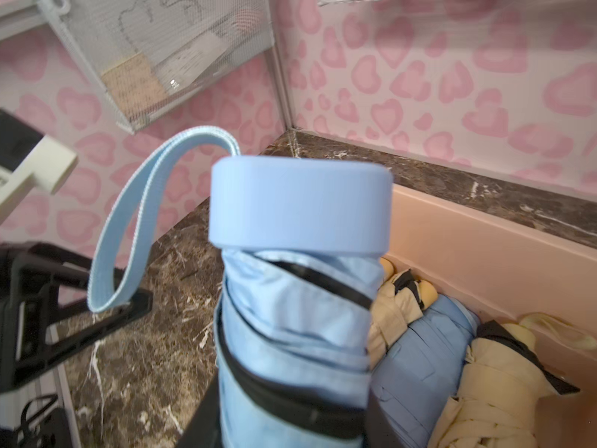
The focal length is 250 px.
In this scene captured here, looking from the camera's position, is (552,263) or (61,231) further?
(61,231)

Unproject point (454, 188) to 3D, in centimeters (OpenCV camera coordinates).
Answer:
(27.5, -5.9, 48.2)

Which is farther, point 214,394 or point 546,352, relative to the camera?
point 546,352

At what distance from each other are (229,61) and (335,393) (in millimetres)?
546

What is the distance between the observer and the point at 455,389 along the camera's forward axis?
261mm

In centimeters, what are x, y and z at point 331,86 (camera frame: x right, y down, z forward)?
(7.5, -30.8, 61.9)

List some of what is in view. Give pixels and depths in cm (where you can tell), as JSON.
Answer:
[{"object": "peach-pink storage box", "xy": [498, 248], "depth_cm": 26.0}, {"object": "light blue umbrella", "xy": [297, 310]}]

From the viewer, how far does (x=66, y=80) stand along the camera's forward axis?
378 millimetres

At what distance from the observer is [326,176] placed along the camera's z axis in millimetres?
55

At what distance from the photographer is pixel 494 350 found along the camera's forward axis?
0.849 feet

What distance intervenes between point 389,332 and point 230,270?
0.940 feet

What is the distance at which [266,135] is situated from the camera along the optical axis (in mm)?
738

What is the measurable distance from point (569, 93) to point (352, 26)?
0.35 metres

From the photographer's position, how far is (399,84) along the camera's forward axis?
519 mm

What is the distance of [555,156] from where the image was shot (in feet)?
1.45

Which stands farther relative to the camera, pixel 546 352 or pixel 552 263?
pixel 546 352

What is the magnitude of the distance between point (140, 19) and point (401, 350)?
532 millimetres

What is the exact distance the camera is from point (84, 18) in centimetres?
29.1
